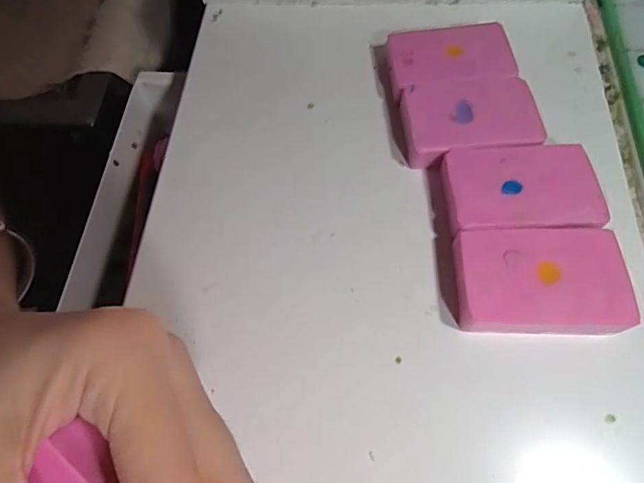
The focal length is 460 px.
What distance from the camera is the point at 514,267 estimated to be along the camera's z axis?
0.696ft

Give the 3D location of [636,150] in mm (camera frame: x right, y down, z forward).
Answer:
(168, -50, 255)

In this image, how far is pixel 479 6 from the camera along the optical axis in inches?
11.87

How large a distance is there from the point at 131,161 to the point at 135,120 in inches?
1.28

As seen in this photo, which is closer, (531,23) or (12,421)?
(12,421)

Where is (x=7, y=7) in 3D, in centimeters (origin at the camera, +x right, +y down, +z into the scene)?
(-38.7, -28.9, 52.9)

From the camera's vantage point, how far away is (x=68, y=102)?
38.3 centimetres

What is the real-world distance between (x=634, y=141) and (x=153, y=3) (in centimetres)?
44.4

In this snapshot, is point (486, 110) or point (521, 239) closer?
point (521, 239)

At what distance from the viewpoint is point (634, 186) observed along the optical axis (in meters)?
0.251

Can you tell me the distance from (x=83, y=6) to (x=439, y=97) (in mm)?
468

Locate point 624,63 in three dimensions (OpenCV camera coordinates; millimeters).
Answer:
(174, -103, 270)

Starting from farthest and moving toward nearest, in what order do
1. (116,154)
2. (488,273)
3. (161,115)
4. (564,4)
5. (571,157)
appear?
1. (161,115)
2. (116,154)
3. (564,4)
4. (571,157)
5. (488,273)

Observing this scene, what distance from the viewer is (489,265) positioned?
21.3 cm

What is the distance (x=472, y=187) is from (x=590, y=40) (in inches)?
5.72

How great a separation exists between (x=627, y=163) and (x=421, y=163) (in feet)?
0.366

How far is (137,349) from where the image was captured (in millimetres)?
116

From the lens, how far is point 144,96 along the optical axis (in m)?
0.362

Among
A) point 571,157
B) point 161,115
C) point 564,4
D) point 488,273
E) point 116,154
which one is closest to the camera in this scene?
point 488,273

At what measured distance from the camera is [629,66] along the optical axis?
26.9 centimetres

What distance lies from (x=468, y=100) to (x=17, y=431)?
0.235 meters

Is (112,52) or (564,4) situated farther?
(112,52)

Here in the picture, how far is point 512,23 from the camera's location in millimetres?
298
